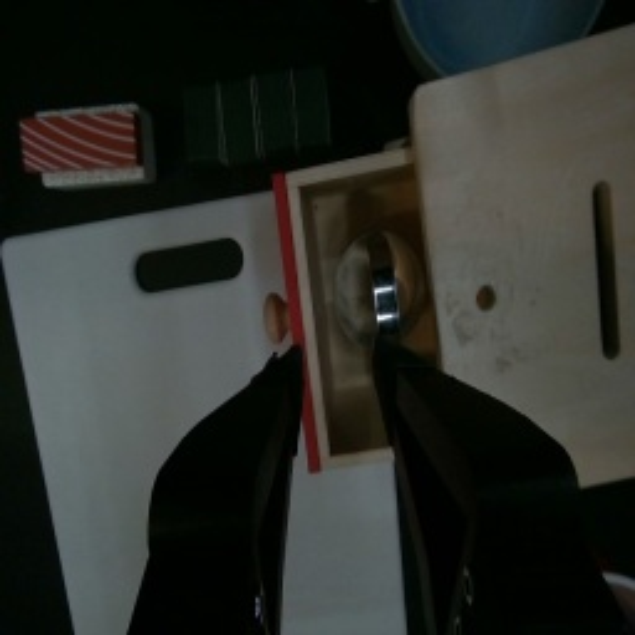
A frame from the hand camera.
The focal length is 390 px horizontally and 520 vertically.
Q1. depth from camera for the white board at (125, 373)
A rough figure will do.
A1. 12 in.

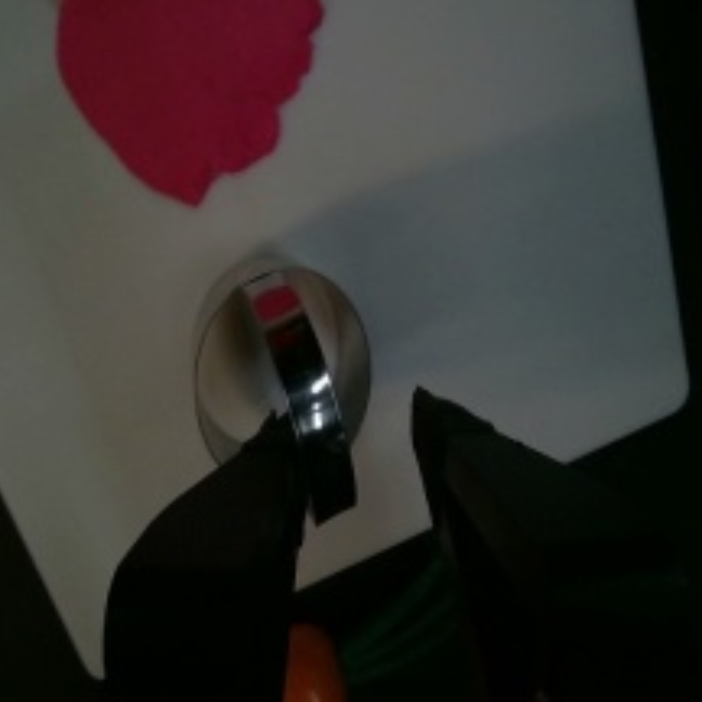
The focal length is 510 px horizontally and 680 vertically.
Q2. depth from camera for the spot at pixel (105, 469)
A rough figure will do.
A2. 7 in.

